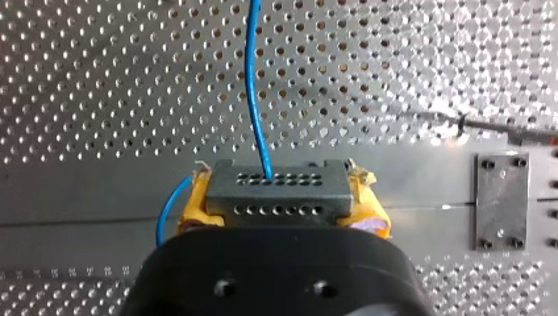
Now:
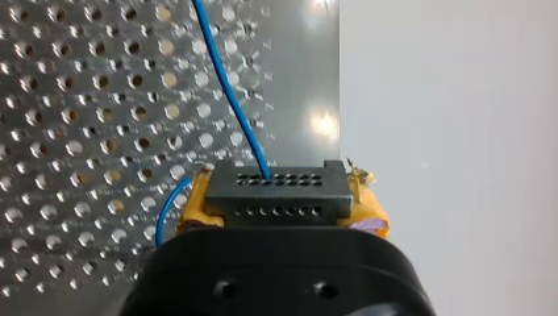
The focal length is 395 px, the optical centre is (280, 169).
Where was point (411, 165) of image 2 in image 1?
out of view
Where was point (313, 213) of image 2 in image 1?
moved
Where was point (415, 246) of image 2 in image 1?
out of view
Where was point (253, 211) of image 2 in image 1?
moved
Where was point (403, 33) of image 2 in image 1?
out of view
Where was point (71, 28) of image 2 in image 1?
out of view
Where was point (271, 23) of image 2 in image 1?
out of view
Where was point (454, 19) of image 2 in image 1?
out of view
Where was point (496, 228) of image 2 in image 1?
out of view
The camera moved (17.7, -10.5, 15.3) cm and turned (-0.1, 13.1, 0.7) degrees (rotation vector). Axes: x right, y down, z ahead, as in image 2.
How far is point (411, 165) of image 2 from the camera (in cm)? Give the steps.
Match in image 1: out of view, so can't triangulate
Depth ≈ 32.6 cm
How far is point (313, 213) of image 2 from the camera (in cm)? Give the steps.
Match in image 1: it moved, so can't triangulate
Depth ≈ 11.9 cm
